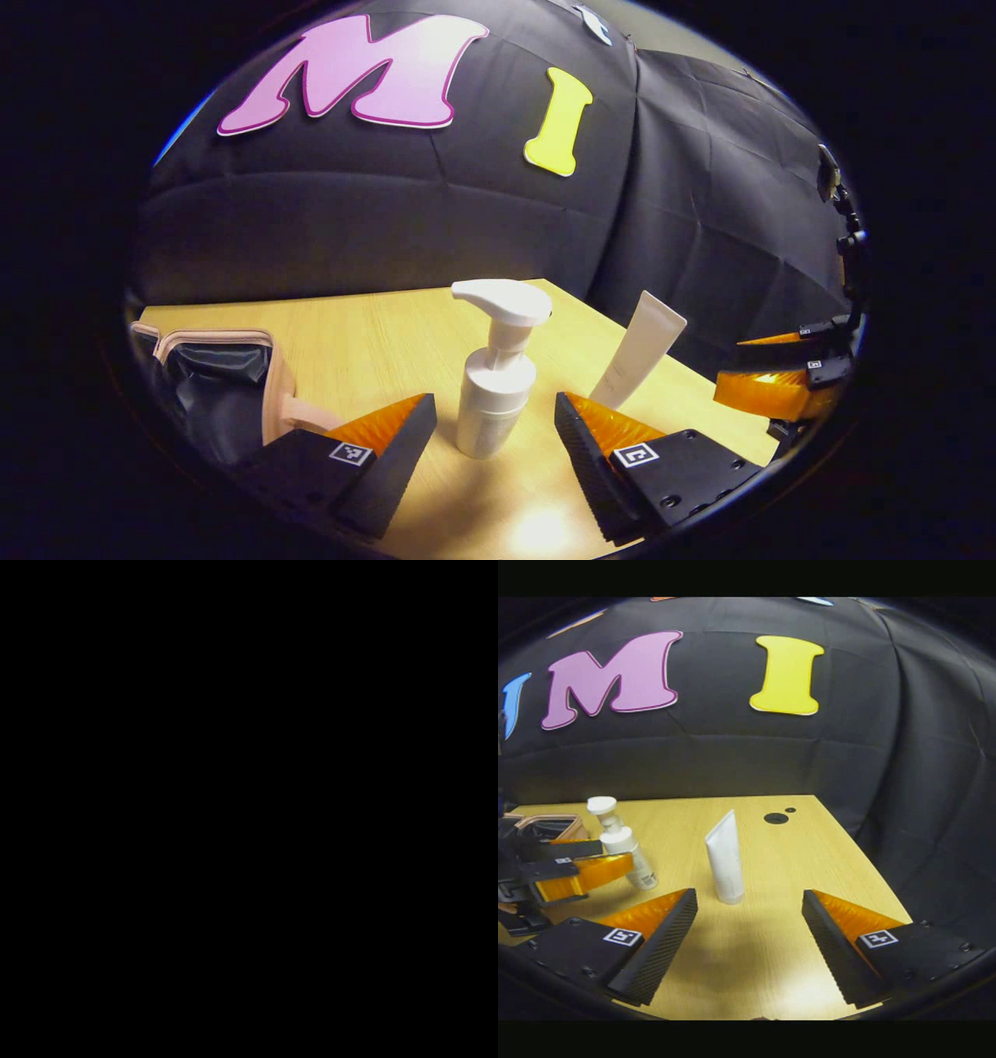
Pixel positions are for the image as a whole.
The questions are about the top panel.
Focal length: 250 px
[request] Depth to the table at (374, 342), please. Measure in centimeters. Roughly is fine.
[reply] 31 cm.
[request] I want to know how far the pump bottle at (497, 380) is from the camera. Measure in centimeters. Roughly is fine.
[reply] 12 cm.
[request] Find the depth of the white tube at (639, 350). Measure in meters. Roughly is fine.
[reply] 0.18 m.
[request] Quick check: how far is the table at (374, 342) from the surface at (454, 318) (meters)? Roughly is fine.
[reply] 0.14 m.
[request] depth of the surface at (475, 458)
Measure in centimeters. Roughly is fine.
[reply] 18 cm.
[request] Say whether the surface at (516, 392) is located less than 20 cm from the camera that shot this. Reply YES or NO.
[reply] YES.
